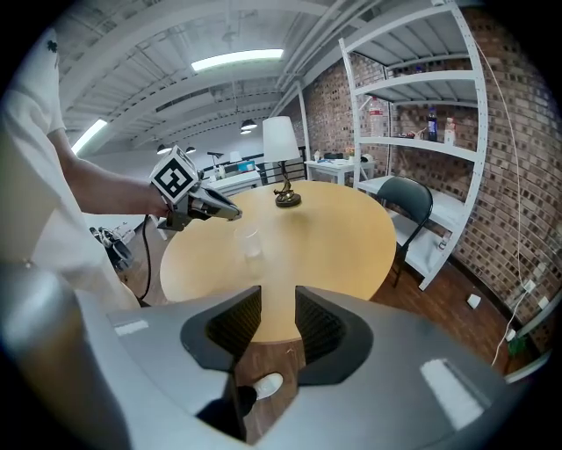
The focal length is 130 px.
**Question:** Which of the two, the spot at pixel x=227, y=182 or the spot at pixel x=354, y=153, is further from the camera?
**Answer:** The spot at pixel x=227, y=182.

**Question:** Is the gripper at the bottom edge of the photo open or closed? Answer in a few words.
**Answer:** It is open.

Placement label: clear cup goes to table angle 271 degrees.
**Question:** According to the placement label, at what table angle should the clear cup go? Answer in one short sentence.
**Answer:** The clear cup should go at 271 degrees.

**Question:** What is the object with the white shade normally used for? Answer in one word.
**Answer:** Lighting

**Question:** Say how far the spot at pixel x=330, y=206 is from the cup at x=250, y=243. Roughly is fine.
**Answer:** 38 centimeters.

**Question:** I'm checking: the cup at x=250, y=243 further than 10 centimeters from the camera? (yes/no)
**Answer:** Yes.

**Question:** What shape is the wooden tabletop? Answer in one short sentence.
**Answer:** The tabletop is round.

